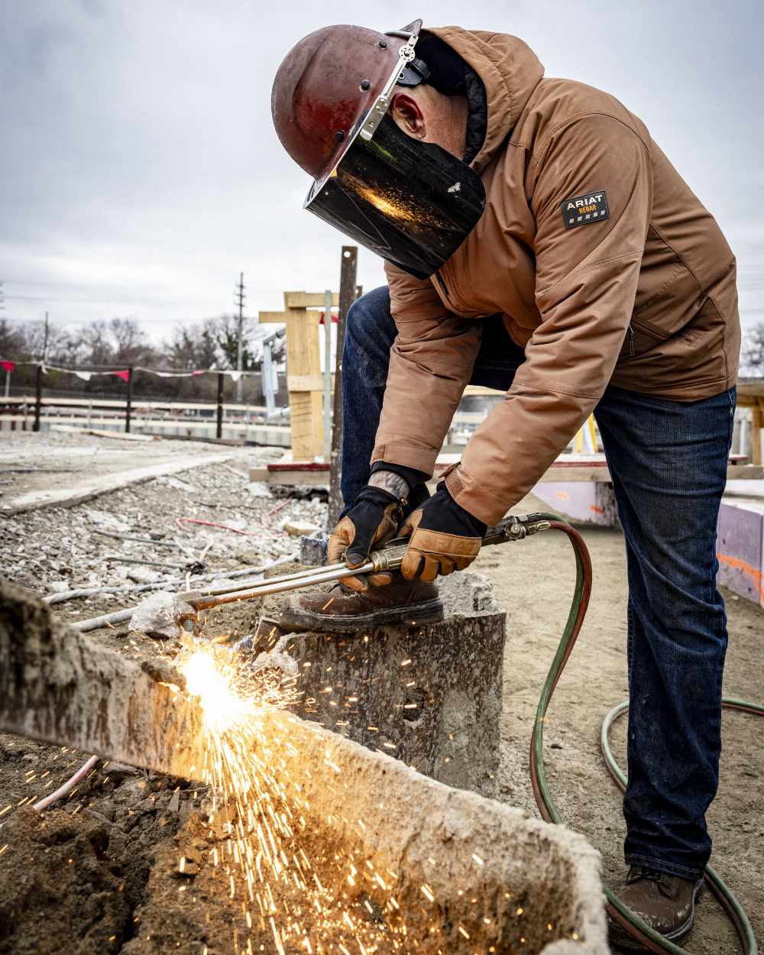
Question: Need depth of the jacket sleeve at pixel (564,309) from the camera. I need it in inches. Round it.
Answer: It's 48 inches away.

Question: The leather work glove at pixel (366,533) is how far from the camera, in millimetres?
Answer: About 1406 millimetres from the camera.

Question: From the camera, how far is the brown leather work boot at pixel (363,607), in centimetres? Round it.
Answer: 145 centimetres from the camera.

